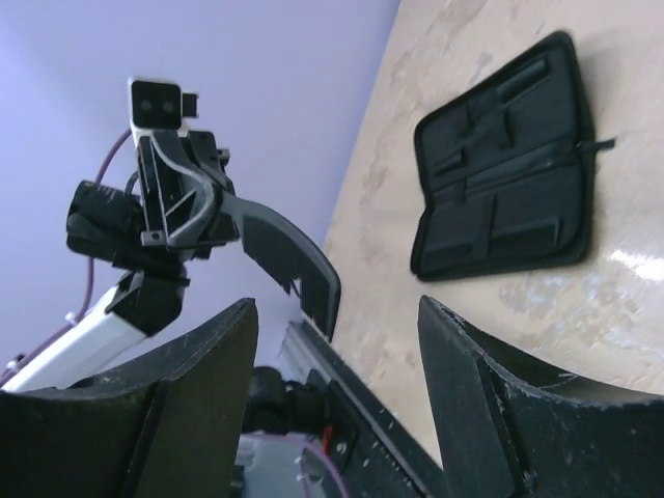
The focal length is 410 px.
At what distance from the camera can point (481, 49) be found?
52.4 cm

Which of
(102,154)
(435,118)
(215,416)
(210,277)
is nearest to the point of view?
(215,416)

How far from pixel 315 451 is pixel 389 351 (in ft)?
0.679

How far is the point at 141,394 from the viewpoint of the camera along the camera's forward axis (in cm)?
6.2

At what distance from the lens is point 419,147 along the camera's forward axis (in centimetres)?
53.0

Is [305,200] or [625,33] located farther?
[305,200]

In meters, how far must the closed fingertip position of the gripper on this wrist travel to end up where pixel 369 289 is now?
0.483

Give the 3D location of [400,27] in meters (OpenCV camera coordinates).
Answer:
(0.118, -0.443, 0.786)

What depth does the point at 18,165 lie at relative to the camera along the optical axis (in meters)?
0.664

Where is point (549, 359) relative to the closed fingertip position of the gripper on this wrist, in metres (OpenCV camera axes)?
(0.171, 0.067, 0.180)

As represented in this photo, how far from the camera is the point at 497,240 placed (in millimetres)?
401

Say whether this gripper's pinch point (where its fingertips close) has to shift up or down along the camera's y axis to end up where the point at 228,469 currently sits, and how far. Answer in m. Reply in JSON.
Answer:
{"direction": "down", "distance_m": 0.040}

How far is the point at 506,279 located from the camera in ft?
1.283

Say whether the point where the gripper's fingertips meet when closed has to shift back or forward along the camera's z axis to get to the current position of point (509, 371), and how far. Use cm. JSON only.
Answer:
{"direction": "back", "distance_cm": 7.1}

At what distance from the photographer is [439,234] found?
1.613 feet

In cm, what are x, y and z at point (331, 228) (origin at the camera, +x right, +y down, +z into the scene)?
(-1.8, -5.5, 84.2)

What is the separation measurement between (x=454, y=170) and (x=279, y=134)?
0.439m

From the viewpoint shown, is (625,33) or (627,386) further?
(625,33)

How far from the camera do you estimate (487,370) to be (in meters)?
0.080

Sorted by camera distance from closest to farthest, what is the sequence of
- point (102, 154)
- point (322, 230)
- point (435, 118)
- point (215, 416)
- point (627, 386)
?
point (215, 416) → point (627, 386) → point (435, 118) → point (102, 154) → point (322, 230)

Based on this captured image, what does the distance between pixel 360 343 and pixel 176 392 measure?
550mm

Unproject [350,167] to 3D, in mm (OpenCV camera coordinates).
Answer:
(20, -179, 832)

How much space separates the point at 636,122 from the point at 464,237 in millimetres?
184

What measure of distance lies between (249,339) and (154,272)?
0.325m

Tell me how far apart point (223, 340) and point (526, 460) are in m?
0.072

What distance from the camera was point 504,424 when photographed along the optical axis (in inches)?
2.75

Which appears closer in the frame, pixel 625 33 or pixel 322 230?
pixel 625 33
